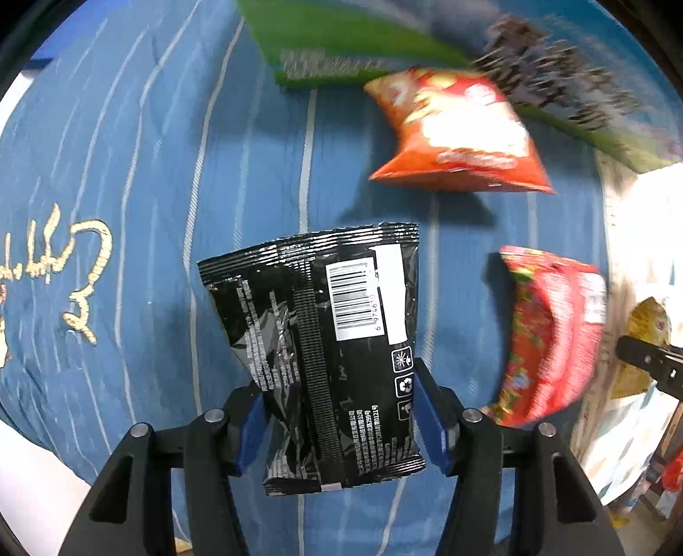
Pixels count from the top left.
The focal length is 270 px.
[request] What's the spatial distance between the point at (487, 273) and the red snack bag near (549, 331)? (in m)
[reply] around 0.045 m
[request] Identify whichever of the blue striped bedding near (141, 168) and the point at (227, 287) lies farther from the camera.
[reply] the blue striped bedding near (141, 168)
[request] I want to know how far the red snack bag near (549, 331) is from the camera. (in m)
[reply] around 0.101 m
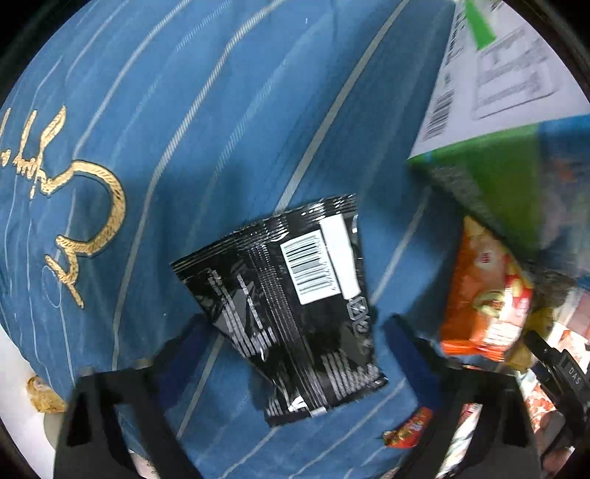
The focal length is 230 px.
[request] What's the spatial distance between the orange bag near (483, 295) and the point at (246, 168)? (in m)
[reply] around 0.132 m
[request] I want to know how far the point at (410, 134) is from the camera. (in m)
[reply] around 0.092 m
